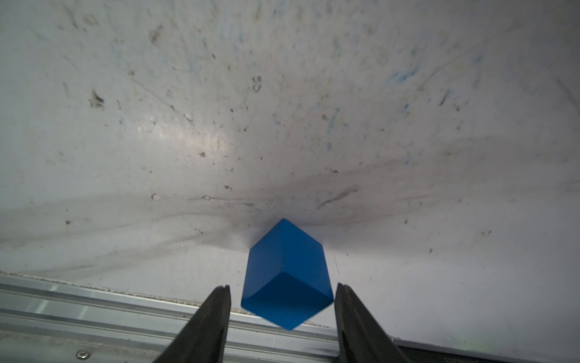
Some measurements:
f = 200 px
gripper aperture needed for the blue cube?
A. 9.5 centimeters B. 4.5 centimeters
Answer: B.
